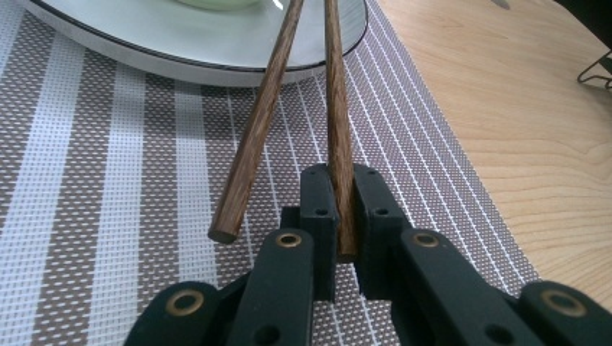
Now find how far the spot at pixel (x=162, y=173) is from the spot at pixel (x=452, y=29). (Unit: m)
0.300 m.
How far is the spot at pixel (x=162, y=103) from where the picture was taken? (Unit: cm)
12.9 cm.
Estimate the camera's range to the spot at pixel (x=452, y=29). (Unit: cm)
29.8 cm.
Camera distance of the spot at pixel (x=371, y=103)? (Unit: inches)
7.2 in.
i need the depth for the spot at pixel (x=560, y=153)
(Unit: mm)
240 mm.
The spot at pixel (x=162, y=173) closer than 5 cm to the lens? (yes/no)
No.
